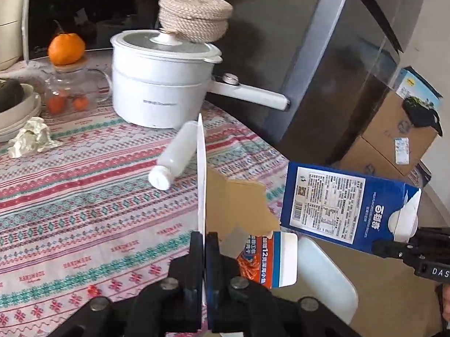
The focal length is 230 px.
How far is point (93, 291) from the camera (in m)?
0.228
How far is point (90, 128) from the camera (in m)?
0.426
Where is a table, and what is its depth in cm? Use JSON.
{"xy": [30, 215], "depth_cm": 26.3}
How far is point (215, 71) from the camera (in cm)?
75.5
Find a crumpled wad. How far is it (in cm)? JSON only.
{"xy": [30, 137], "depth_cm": 32.6}
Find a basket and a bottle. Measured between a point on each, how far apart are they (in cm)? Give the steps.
Basket: pixel (193, 16), depth ≈ 36.0 cm
Bottle: pixel (176, 153), depth ≈ 38.0 cm
Difference in the image plane ≈ 28.4 cm
Depth difference = 38.0 - 36.0 = 2.0 cm
Straight-line distance = sqrt(difference in the image plane^2 + depth difference^2) = sqrt(28.4^2 + 2.0^2) = 28.5 cm
